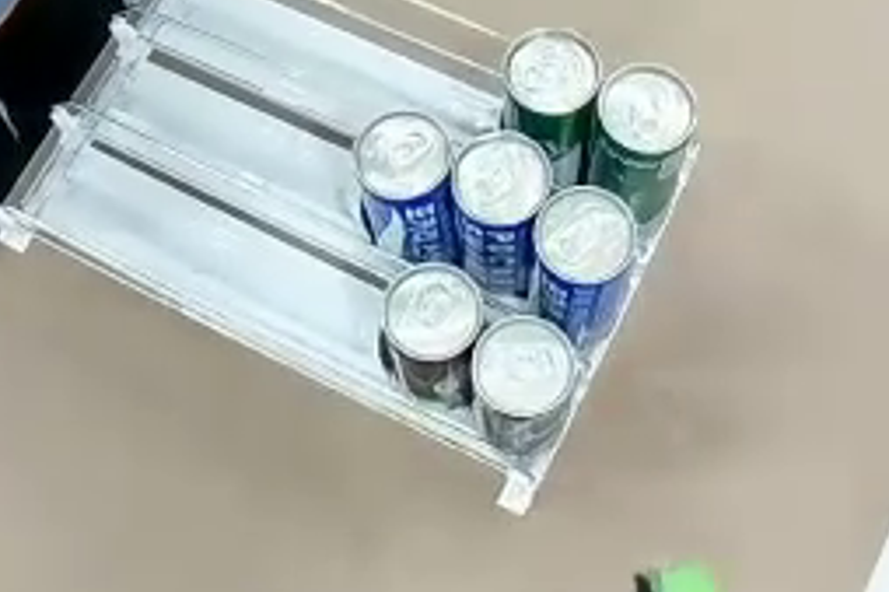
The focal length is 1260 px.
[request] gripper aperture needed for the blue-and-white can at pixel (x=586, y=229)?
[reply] About 1.9 inches, judging by the image.
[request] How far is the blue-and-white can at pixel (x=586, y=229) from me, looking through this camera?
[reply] That's 24.2 inches.
